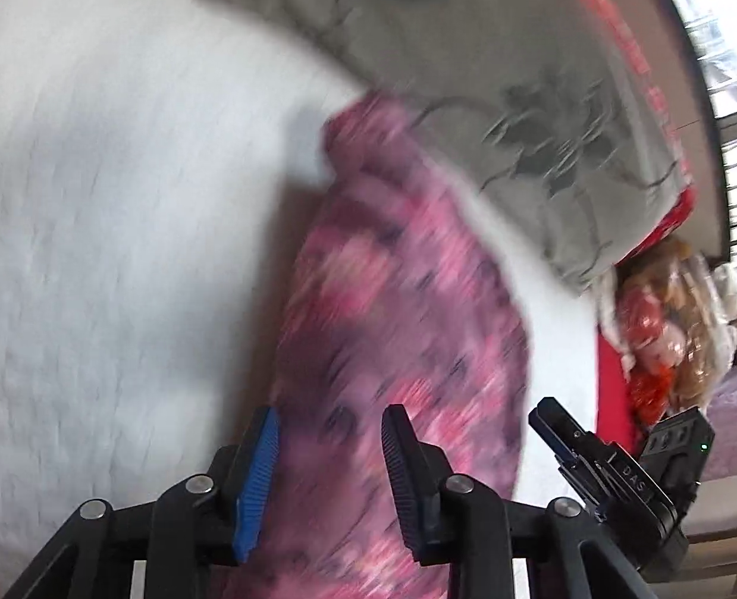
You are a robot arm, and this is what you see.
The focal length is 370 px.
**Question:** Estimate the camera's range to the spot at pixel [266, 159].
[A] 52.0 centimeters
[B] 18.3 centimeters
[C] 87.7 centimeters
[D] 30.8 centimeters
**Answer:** B

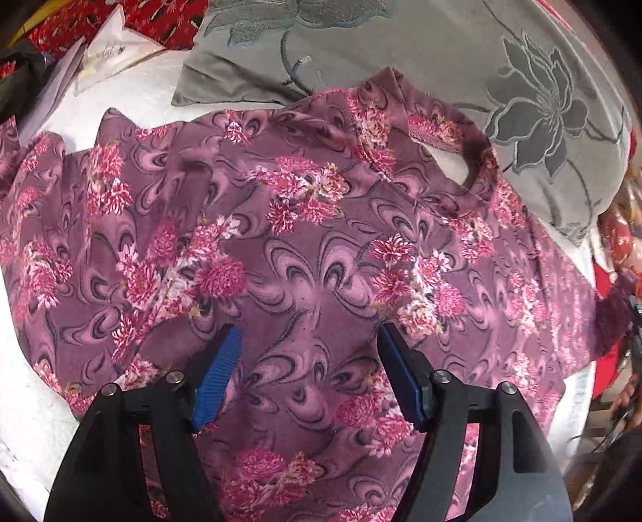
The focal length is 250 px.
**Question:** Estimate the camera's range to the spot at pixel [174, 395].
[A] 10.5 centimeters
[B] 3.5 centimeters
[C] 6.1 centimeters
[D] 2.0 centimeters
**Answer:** C

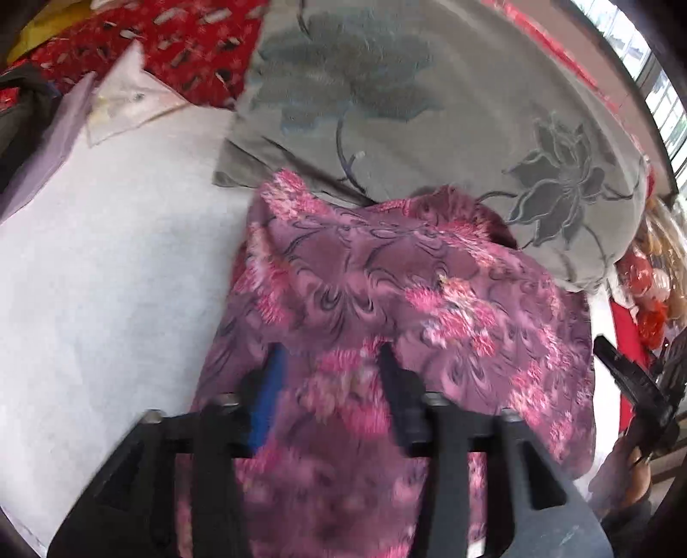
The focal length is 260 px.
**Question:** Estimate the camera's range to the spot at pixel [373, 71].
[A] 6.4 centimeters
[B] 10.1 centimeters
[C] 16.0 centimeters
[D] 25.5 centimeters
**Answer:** C

